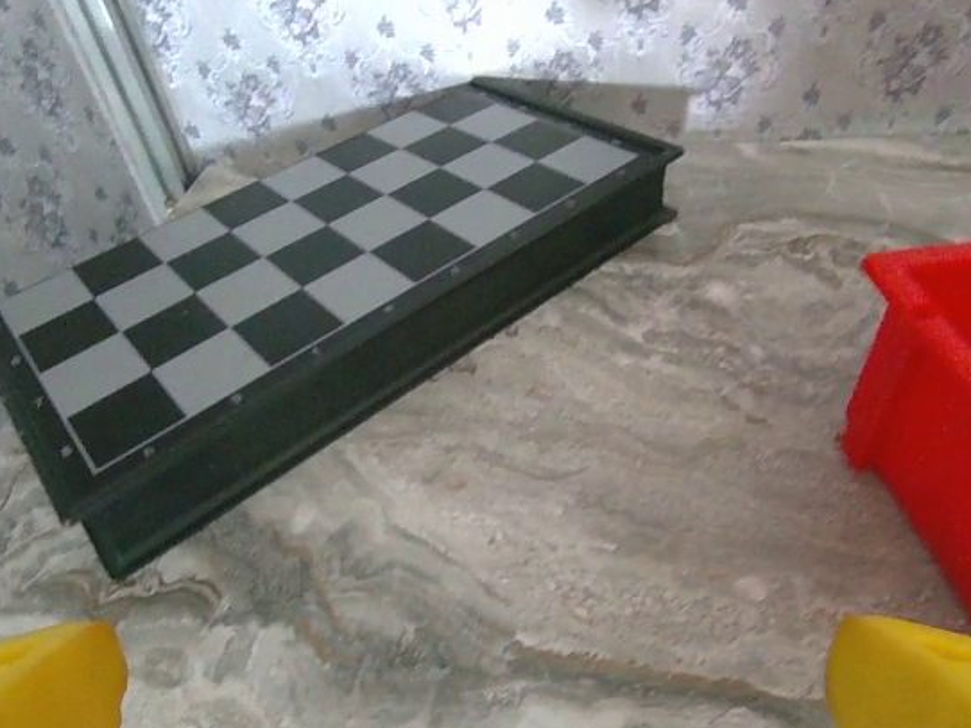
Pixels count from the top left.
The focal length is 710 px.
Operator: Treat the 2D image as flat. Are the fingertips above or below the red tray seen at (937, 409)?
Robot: below
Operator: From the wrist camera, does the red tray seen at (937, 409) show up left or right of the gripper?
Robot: right
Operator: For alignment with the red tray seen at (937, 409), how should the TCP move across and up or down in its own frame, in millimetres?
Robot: 151 right, 29 down
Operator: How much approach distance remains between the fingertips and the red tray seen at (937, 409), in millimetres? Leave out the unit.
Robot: 134
